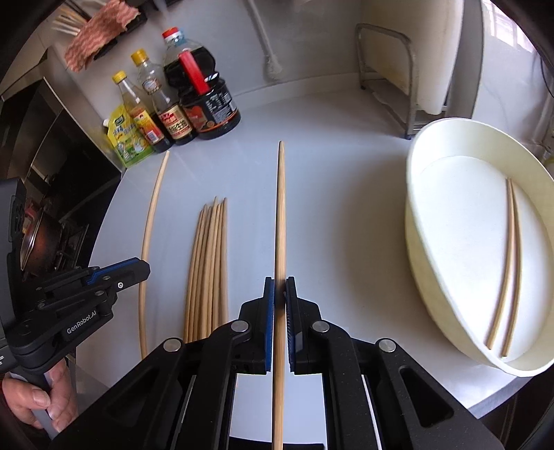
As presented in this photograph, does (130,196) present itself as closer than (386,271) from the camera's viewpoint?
No

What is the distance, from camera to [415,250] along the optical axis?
5.60 inches

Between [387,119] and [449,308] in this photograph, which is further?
[387,119]

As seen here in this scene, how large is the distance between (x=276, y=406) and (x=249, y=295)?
0.436ft

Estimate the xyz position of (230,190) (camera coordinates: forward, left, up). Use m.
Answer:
(0.303, 0.071, 0.067)

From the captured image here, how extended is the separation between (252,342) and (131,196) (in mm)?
475

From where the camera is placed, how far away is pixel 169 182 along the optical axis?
0.367 m

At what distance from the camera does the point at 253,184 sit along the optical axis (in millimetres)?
297

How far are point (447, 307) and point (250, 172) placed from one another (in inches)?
11.70

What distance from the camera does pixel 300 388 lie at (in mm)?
159

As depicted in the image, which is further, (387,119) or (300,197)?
(387,119)

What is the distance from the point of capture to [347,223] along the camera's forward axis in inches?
9.01

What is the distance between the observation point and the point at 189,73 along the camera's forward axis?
0.265m

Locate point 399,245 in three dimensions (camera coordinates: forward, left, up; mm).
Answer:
(199, -128, -11)

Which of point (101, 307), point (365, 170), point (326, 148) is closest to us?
point (101, 307)

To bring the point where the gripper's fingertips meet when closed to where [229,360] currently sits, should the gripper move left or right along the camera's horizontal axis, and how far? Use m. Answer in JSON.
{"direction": "left", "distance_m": 0.017}

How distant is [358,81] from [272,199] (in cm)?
36.8

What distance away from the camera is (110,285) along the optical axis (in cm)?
11.8

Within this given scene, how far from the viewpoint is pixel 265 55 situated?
327 millimetres

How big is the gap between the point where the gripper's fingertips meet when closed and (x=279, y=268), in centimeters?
1.6

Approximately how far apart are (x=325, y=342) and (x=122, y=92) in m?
0.554

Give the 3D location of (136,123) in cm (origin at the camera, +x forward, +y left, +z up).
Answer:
(35.8, 32.6, 25.7)

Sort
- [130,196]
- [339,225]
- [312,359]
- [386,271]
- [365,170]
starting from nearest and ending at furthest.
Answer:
[312,359]
[386,271]
[339,225]
[365,170]
[130,196]

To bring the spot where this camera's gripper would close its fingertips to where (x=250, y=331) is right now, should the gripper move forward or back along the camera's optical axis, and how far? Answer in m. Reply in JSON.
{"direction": "back", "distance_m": 0.054}

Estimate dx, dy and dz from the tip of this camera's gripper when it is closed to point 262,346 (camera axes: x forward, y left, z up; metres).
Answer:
(-0.058, 0.007, -0.004)

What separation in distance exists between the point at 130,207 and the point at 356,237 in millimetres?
433

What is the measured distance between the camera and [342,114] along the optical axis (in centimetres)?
33.3
